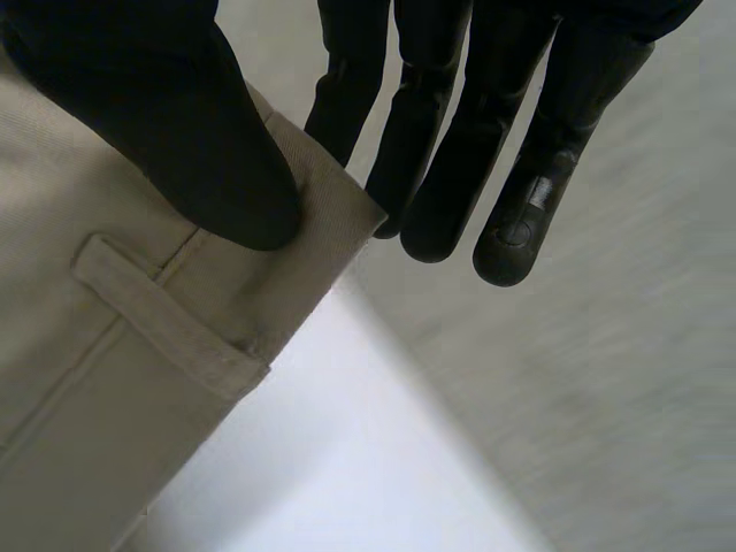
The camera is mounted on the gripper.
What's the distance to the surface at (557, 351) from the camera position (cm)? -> The distance from the camera to the surface at (557, 351) is 59.4 cm.
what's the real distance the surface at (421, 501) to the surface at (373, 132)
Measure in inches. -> The 3D distance between the surface at (421, 501) and the surface at (373, 132) comes to 20.0 in.
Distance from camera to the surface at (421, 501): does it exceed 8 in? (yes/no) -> yes
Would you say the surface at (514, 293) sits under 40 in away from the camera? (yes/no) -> yes
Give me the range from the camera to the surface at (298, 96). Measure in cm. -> Relative to the camera, the surface at (298, 96) sits at a depth of 74.3 cm.
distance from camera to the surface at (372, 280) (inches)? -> From the lens, the surface at (372, 280) is about 27.7 in away.
